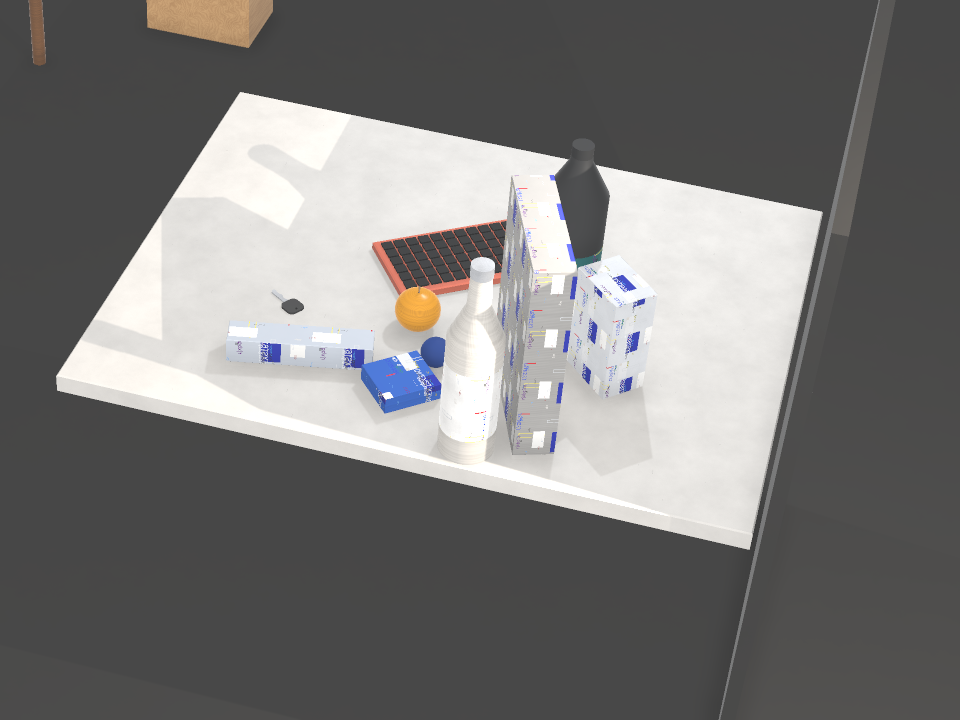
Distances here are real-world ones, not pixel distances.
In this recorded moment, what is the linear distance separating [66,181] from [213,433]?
2.661 ft

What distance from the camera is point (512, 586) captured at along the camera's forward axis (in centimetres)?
342.7

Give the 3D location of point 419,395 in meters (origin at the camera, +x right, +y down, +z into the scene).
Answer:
(-0.081, 0.048, 2.801)

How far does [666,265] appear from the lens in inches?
121.76

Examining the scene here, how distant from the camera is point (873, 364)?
3940 millimetres

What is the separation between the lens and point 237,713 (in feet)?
10.430

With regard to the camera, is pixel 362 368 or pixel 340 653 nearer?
pixel 362 368

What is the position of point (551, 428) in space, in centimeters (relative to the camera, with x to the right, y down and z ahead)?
(9.3, 8.9, 272.6)

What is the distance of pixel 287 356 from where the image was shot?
284.3cm

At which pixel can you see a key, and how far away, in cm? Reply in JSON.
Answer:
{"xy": [289, 304], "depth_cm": 295.0}

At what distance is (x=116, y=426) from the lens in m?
3.650

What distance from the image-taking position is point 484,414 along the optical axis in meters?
2.677

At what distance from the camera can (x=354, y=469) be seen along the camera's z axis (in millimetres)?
3612

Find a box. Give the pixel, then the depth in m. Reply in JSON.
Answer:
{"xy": [299, 345], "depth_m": 2.830}

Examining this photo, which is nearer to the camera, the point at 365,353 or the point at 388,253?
the point at 365,353

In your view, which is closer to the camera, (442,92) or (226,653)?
(226,653)

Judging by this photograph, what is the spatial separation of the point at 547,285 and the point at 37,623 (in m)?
1.174

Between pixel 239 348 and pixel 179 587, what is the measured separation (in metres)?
0.675

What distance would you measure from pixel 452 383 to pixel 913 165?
210.4 centimetres
